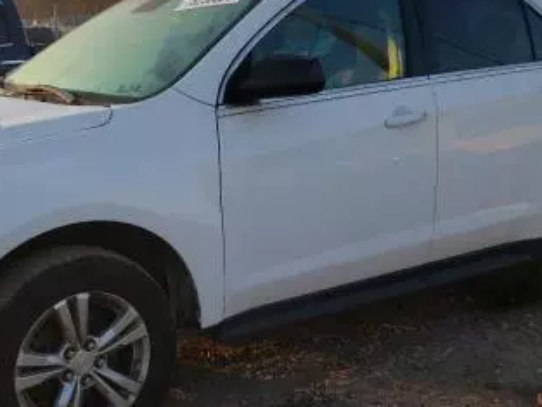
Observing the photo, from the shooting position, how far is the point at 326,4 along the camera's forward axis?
374 centimetres

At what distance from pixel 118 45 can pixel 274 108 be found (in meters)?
0.94

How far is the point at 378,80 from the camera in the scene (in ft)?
12.4

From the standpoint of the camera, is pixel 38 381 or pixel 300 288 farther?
pixel 300 288

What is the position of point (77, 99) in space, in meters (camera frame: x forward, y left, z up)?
(3.37, 0.77, 0.41)

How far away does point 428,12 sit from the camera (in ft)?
13.3

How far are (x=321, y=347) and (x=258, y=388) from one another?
1.88ft

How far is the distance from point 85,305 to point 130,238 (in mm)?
354

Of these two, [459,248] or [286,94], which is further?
[459,248]

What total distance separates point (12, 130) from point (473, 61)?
225cm

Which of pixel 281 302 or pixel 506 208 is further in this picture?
pixel 506 208

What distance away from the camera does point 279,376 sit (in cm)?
391

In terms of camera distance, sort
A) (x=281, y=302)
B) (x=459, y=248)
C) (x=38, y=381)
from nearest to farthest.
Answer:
(x=38, y=381) → (x=281, y=302) → (x=459, y=248)

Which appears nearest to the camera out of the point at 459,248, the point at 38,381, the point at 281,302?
the point at 38,381

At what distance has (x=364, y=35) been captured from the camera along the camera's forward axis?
3839 mm

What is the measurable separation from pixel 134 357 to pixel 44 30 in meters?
15.1

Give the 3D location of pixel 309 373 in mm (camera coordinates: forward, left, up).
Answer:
(3956, -170, -773)

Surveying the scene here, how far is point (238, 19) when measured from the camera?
11.5 feet

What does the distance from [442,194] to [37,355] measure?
78.0 inches

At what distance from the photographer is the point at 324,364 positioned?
160 inches

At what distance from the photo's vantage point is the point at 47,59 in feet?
13.7

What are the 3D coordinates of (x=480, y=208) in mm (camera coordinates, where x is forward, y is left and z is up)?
(4148, -975, -24)

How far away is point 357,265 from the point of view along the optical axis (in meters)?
3.71
